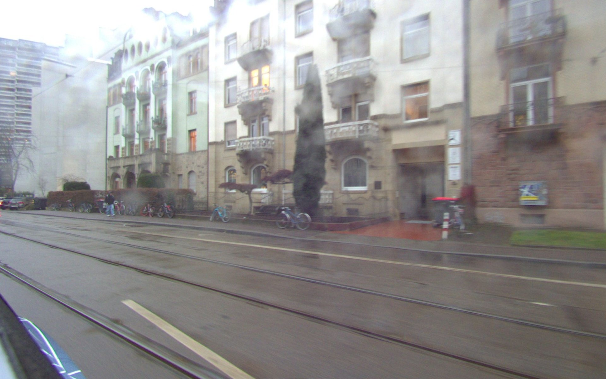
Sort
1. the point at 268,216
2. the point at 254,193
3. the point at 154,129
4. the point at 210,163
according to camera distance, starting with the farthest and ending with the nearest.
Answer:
the point at 154,129 → the point at 210,163 → the point at 254,193 → the point at 268,216

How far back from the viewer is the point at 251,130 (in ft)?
79.0

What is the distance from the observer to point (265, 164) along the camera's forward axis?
22.1m

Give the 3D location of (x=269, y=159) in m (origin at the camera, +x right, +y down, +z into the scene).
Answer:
(-2.03, -2.02, 22.20)

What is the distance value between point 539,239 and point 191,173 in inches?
1023

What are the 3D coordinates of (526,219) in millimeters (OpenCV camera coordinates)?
(10180, 1327, 14058)

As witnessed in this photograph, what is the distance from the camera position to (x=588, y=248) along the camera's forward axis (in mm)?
8508

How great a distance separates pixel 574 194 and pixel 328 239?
10.3m

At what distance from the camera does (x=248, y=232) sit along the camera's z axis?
13453 millimetres

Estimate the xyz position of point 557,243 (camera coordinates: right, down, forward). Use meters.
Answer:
(7.53, 1.57, 9.14)

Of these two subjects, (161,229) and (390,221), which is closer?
(161,229)

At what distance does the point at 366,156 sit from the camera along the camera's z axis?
1810cm

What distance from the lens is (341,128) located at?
1945cm

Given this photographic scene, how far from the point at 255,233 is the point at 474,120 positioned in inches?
457

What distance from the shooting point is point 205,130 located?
90.4 ft

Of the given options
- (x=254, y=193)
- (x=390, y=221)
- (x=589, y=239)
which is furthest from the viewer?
(x=254, y=193)

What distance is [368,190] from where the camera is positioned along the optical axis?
59.5ft

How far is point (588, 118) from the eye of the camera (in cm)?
1281

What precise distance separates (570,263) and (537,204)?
7120mm

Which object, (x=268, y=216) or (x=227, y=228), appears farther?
(x=268, y=216)

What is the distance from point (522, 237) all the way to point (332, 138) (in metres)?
11.4

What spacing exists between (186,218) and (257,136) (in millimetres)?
9905

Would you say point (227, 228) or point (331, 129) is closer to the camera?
point (227, 228)
